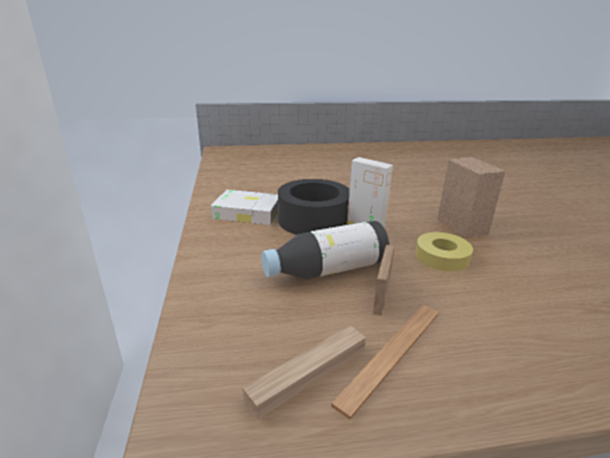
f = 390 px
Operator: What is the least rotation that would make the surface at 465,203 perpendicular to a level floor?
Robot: 0°
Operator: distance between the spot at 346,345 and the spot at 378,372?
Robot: 3.5cm
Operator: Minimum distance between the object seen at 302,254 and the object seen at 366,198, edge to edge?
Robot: 3.0cm
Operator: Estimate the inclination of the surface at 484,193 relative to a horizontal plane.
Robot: 90°
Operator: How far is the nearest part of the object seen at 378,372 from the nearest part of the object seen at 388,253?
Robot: 2.6cm
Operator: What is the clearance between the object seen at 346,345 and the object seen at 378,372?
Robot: 1.4cm
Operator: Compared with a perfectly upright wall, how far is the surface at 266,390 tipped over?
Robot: 89°
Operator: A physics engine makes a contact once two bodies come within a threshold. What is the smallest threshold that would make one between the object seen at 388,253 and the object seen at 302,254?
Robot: 1.2cm
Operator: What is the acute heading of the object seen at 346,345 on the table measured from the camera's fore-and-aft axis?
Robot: 51°
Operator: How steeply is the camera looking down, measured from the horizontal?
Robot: 27°
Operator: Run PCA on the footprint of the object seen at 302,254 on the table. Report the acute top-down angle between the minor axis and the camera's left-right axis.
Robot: 67°
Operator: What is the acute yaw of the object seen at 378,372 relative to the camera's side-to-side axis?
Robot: 50°
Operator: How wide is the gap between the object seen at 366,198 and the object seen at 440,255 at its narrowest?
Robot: 5.1cm
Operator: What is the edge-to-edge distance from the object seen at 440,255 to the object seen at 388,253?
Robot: 6.1cm
